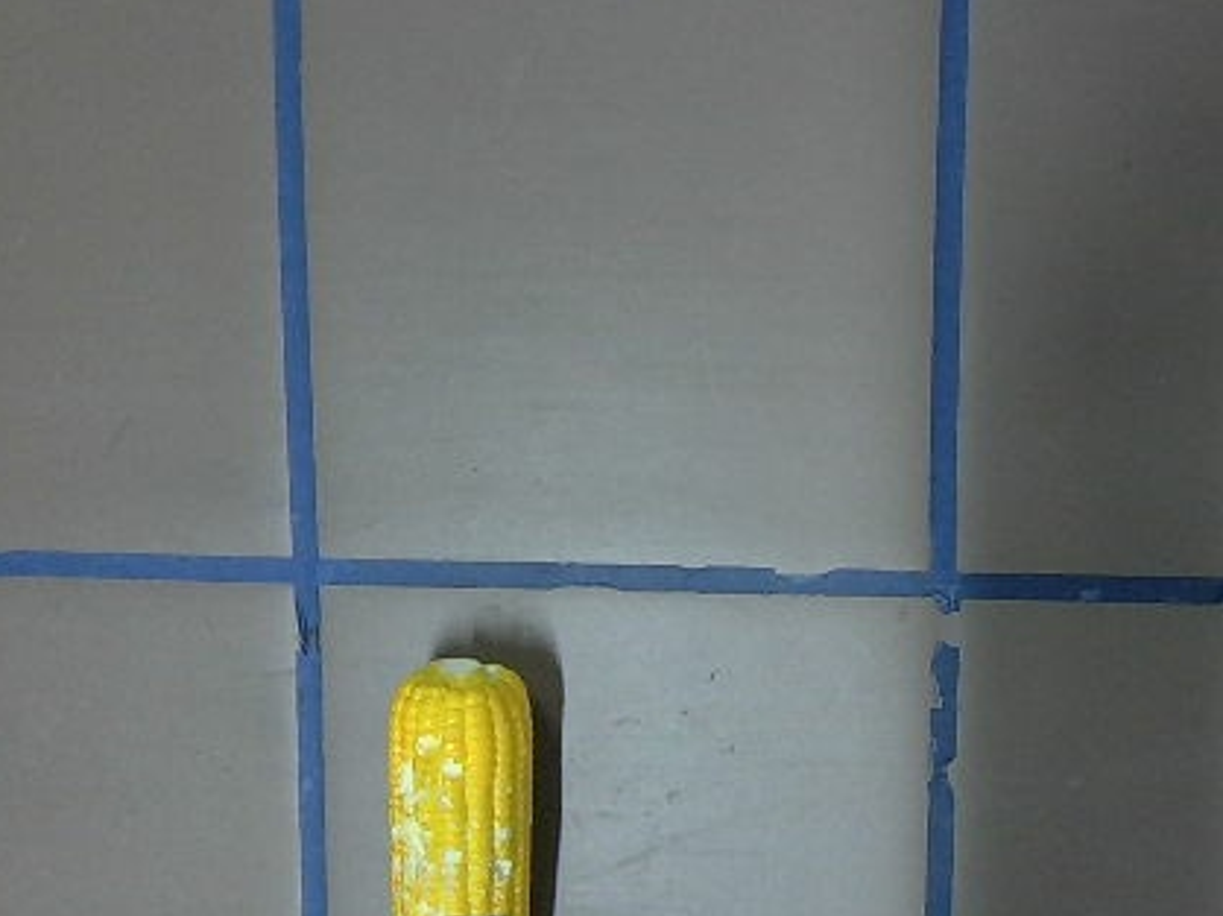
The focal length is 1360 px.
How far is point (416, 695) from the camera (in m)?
0.472
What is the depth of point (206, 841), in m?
0.524
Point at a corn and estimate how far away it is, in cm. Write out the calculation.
Position in the image: (463, 715)
Endpoints: (390, 826), (531, 826)
Size in the image = 531 - 390 = 141 px
True size: about 4.8 cm
Depth = focal length * true size / size in the image = 1360 * 4.8 / 141 = 46.3 cm
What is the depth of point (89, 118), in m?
0.495
